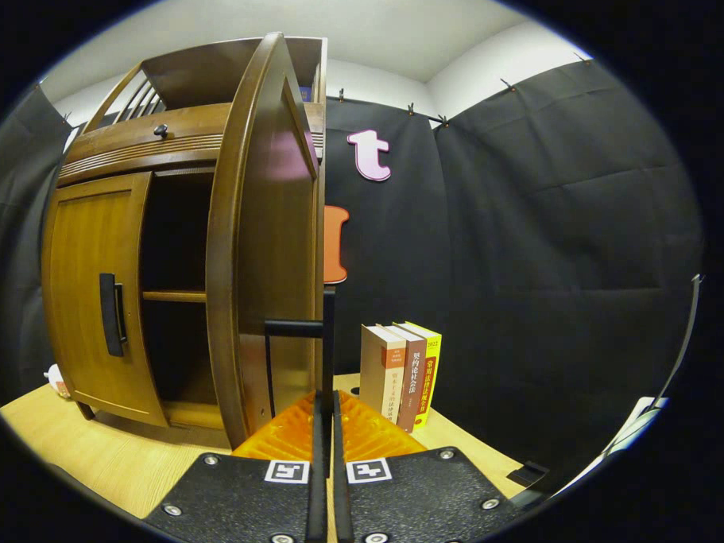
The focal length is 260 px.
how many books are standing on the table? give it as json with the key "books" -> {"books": 3}
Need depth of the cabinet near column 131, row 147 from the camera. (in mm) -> 146 mm
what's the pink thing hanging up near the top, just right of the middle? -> it's a letter t on the black curtain.
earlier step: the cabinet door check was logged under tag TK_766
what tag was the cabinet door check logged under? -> tag TK_766
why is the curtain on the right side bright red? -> it isn't red, the curtain on the right is black.
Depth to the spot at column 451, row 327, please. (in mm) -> 620 mm
